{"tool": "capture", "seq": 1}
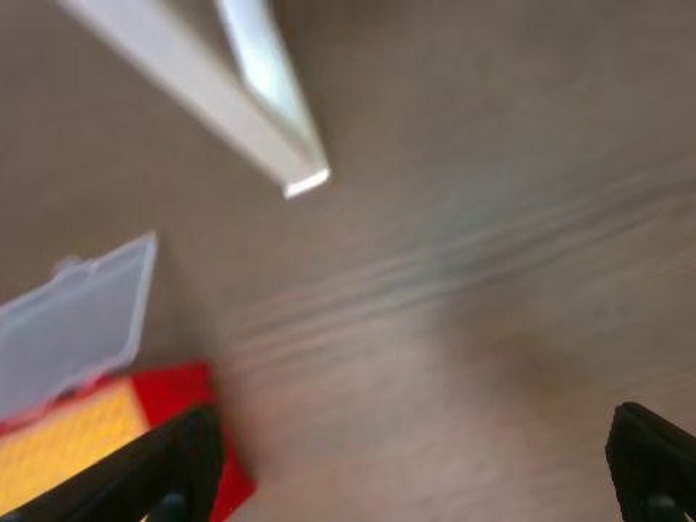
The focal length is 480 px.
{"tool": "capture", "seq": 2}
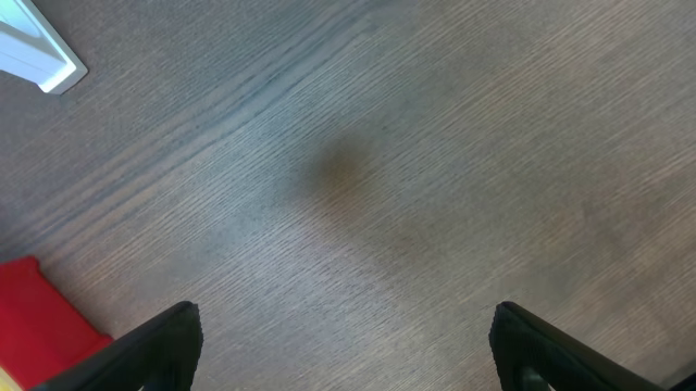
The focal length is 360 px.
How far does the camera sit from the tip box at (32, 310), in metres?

0.213 metres or so.

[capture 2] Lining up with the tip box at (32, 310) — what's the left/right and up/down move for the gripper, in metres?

0.191 metres to the left and 0.087 metres down should do it.

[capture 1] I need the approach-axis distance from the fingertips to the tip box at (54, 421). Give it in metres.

0.088 metres.

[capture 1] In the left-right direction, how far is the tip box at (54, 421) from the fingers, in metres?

0.176 metres to the left.

